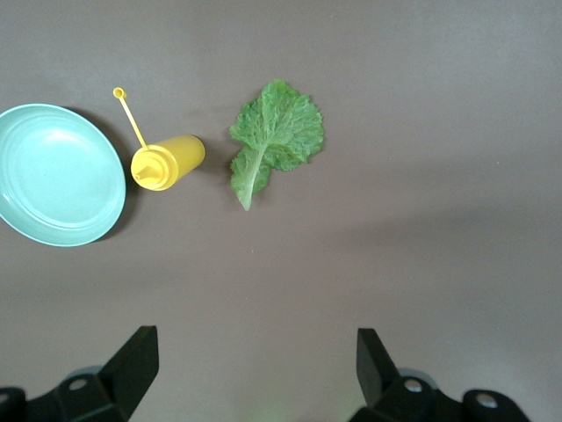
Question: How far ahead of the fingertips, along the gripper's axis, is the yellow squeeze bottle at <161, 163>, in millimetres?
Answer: 183

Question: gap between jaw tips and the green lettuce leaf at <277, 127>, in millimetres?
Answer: 334

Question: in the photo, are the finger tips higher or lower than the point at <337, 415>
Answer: higher

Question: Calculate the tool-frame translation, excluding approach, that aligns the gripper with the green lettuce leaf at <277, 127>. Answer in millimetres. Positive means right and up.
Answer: (7, 139)

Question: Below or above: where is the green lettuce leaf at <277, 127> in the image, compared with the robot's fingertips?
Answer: above

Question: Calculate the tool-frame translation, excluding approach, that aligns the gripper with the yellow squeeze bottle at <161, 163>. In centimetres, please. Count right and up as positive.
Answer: (-10.8, 8.8)

